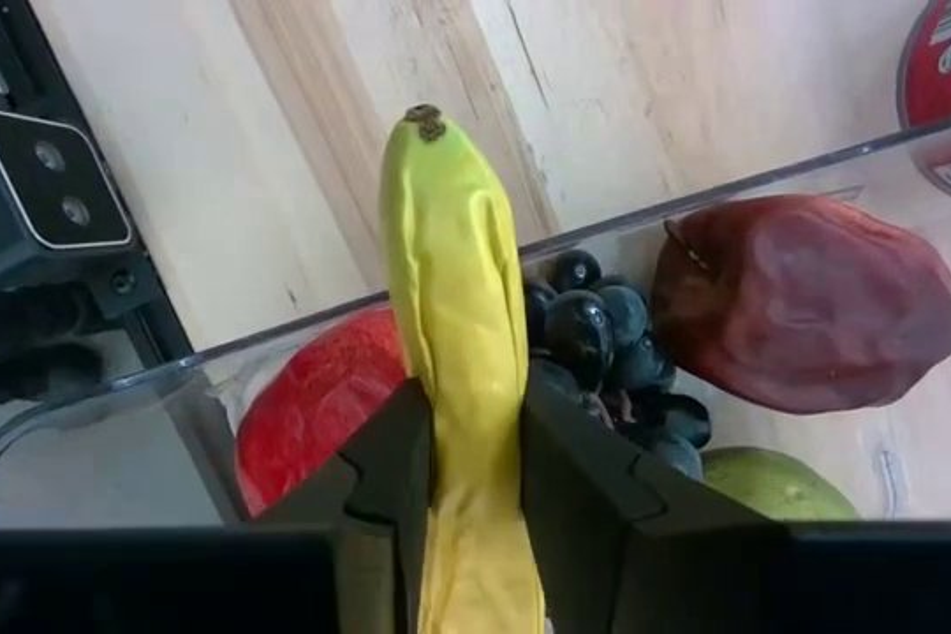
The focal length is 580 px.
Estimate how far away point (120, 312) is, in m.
0.202
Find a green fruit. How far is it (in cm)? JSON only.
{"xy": [758, 476], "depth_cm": 15.0}
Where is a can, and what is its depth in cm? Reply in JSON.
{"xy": [946, 76], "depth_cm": 17.4}
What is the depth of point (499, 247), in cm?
9.2
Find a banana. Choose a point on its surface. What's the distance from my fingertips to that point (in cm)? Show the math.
Where the fingertips would meet: pixel (483, 414), depth: about 10.9 cm
Banana: pixel (444, 203), depth: about 9.0 cm
Forward = object depth - fingertip depth = 9.0 - 10.9 = -1.9 cm
Right of the fingertips: about -0.8 cm
Down from the fingertips: about -3.6 cm
Straight-line distance = sqrt(forward^2 + right^2 + down^2) = sqrt((-1.9)^2 + (-0.8)^2 + (-3.6)^2) = 4.1 cm
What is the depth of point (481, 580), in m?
0.097
